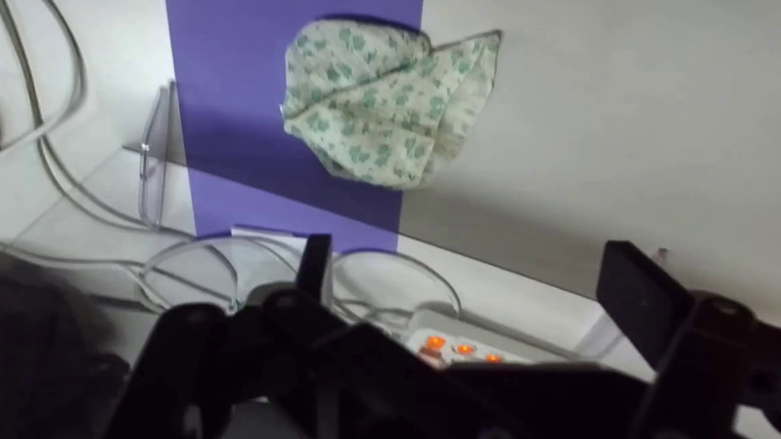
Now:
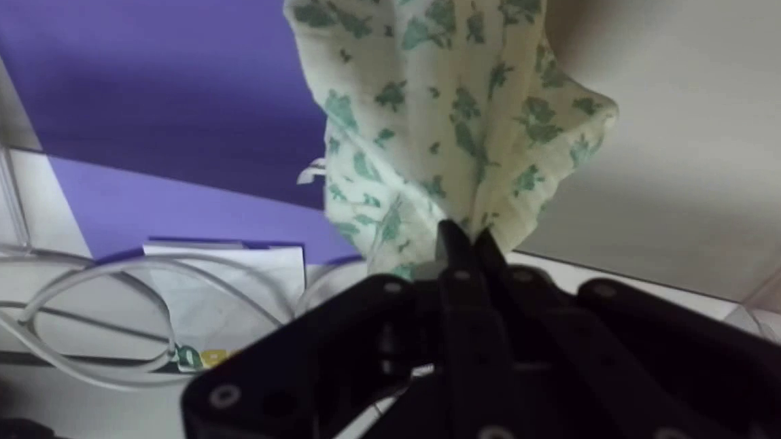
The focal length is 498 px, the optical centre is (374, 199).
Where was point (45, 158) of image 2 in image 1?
[186, 169]
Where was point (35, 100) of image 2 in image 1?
[190, 136]
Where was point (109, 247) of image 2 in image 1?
[209, 228]
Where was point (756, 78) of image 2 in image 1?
[596, 160]
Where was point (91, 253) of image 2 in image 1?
[196, 232]
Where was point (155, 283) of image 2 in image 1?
[233, 255]
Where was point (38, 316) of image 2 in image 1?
[149, 274]
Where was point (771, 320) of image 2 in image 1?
hidden
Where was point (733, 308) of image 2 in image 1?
[601, 312]
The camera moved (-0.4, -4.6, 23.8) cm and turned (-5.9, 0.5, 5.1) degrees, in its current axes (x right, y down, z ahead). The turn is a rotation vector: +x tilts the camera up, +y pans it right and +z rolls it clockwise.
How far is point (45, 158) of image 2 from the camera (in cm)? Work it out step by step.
Same point in image 1: (186, 169)
Lens distortion: small
Without the rotation = (186, 169) rotated by (5.9, -0.5, -5.1) degrees = (175, 134)
Parallax in x = 175 - 45 = 130 px
Pixels from centre = 175 - 374 = -199 px
Depth = (focal length · move right - pixels from centre · move ahead) / parallax = (498 · (-0.4) - (-199) · 23.8) / 130 = (-199.2 - (-4736.2)) / 130 = 4537 / 130 = 34.9 cm
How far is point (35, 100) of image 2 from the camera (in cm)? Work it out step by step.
Same point in image 1: (190, 136)
Lens distortion: small
Without the rotation = (190, 136) rotated by (5.9, -0.5, -5.1) degrees = (175, 100)
Parallax in x = 175 - 35 = 140 px
Pixels from centre = 175 - 374 = -199 px
Depth = (focal length · move right - pixels from centre · move ahead) / parallax = (498 · (-0.4) - (-199) · 23.8) / 140 = (-199.2 - (-4736.2)) / 140 = 4537 / 140 = 32.4 cm
